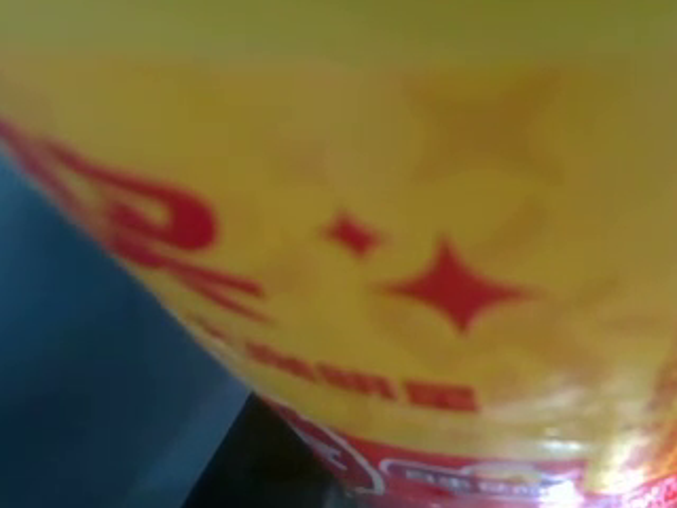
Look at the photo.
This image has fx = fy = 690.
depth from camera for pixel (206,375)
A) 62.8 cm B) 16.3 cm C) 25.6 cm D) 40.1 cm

C)

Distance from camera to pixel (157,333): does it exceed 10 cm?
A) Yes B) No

A)

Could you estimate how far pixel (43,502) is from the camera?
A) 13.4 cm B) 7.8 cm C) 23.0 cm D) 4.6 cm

C)

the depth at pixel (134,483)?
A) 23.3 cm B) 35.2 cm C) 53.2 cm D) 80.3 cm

A)

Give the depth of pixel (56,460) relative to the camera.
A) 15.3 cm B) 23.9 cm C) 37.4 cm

B)

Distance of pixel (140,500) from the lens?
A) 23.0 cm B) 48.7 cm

A)

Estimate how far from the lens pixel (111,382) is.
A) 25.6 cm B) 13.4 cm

A)

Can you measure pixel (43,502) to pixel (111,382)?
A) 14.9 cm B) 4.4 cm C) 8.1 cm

B)

